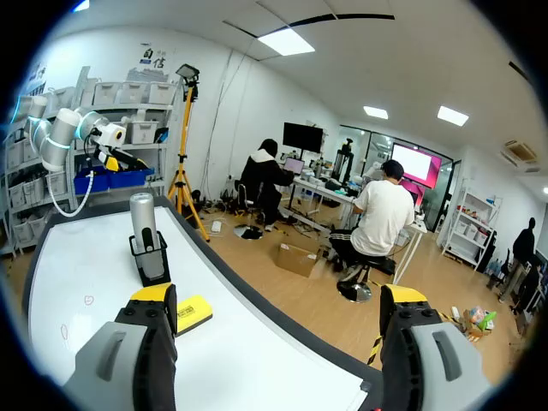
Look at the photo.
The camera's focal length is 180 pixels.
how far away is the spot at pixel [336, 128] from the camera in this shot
About 5.426 metres

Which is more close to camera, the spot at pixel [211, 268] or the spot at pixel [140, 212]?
The spot at pixel [140, 212]

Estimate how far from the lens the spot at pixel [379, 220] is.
About 1.176 metres

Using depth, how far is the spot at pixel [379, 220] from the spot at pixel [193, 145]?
About 2.465 metres

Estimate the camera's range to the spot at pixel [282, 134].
About 3.612 metres

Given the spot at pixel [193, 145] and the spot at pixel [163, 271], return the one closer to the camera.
The spot at pixel [163, 271]

